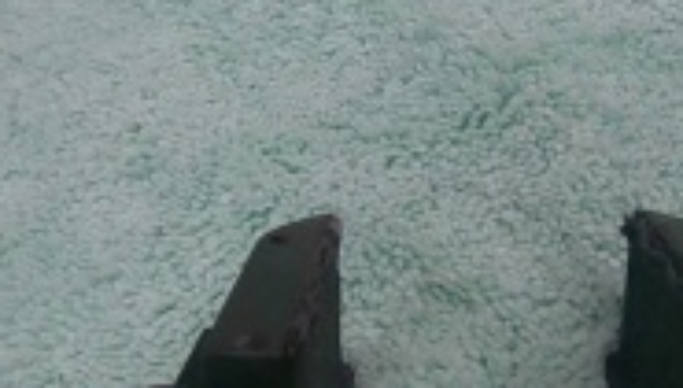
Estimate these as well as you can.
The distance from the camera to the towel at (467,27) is 13.9 centimetres.
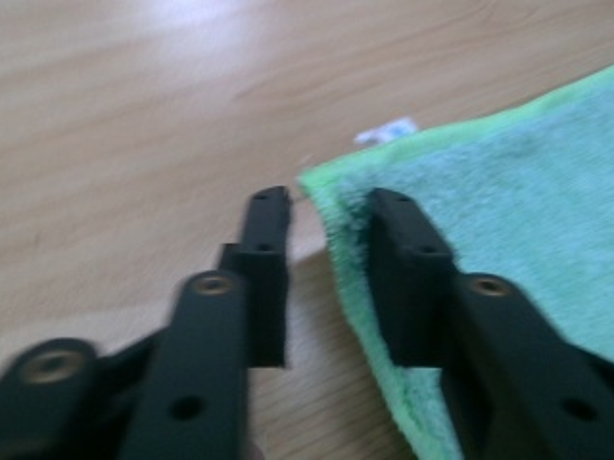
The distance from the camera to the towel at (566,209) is 14.5 centimetres.
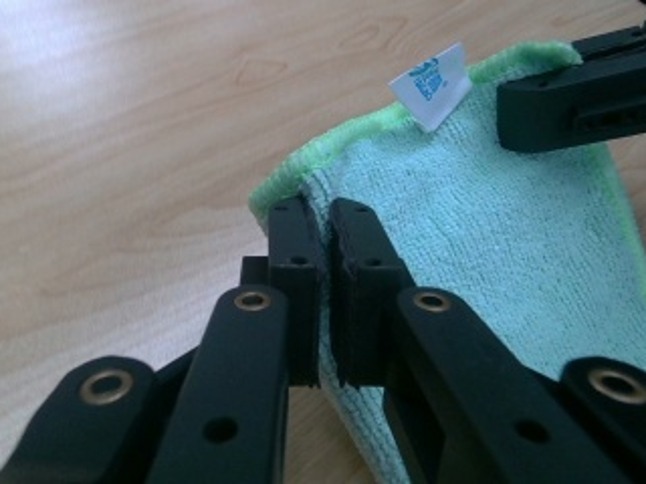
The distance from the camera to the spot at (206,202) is 16.8 centimetres.
